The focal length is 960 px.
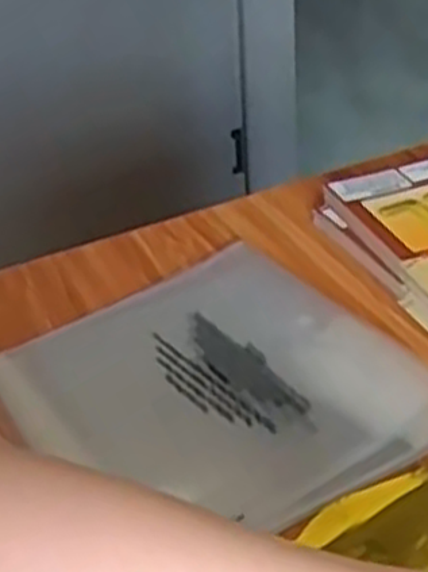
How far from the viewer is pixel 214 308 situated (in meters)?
0.63

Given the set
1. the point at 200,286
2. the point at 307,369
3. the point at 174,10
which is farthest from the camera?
the point at 174,10

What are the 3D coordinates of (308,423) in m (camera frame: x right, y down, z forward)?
(0.054, 0.077, 0.550)

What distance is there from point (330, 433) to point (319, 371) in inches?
1.86

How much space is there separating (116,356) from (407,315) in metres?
0.19

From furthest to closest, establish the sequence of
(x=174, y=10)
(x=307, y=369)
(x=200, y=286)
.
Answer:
(x=174, y=10) > (x=200, y=286) > (x=307, y=369)

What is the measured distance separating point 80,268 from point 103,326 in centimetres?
7.3

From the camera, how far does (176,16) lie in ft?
5.57

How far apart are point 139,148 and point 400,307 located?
1.36 metres

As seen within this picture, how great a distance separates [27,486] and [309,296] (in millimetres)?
308

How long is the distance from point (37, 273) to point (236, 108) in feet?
3.94

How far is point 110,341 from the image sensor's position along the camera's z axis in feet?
2.02

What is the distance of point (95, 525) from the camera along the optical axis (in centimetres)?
36.2

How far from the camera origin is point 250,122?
1857 mm

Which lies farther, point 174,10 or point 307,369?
point 174,10

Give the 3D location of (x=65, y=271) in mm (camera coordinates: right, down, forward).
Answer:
(-105, -11, 685)

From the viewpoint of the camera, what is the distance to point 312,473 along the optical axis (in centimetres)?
51.3

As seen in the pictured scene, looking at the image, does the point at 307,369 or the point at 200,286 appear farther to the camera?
the point at 200,286

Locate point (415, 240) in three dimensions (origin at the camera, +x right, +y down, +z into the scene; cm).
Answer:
(13.4, -3.1, 63.6)

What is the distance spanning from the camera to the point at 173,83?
5.934ft

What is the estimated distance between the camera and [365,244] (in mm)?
673

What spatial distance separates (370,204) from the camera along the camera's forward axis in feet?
2.20
